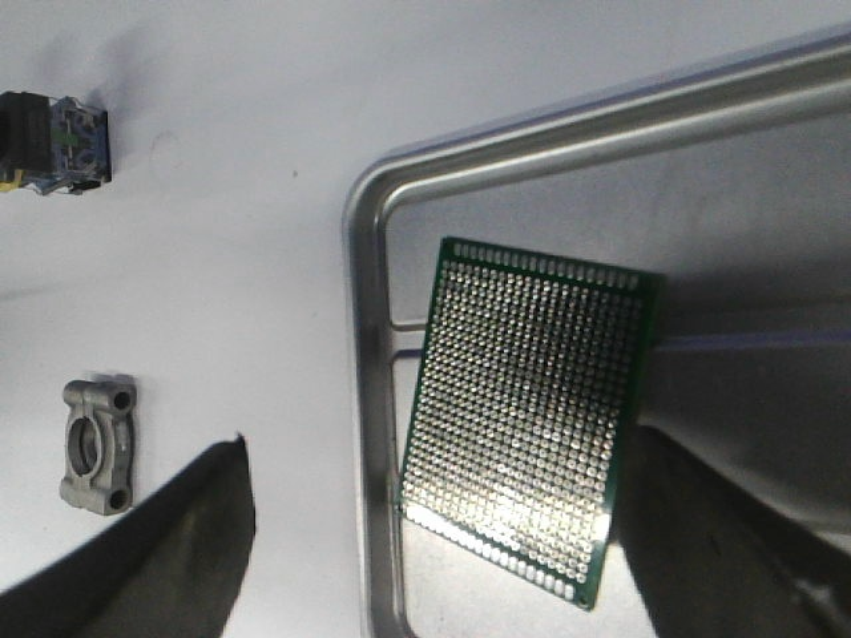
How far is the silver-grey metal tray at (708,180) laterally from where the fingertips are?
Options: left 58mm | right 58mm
right 58mm
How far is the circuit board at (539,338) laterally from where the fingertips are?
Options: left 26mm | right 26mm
right 26mm
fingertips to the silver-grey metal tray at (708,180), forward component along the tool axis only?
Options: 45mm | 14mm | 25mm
45mm
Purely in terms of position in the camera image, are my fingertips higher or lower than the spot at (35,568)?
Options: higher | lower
higher
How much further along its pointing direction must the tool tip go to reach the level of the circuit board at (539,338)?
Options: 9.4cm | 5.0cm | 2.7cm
5.0cm
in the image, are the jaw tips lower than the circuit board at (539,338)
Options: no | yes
yes
